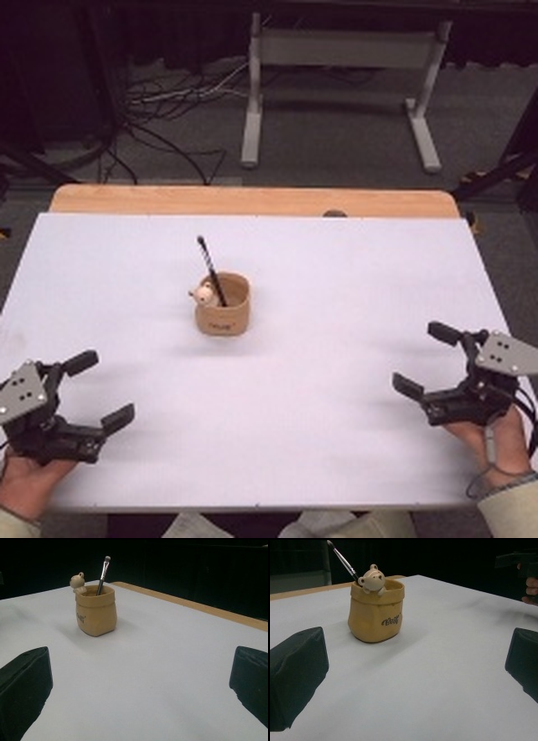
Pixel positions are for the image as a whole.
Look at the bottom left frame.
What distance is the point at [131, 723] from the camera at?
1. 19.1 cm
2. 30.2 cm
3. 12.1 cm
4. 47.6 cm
1
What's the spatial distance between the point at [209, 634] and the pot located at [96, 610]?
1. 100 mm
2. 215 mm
2
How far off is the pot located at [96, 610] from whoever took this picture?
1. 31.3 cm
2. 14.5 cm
1
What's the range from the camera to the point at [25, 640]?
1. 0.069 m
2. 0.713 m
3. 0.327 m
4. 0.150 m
3
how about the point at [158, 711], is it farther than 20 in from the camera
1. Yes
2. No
2
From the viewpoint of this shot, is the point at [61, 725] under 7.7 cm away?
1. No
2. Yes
1
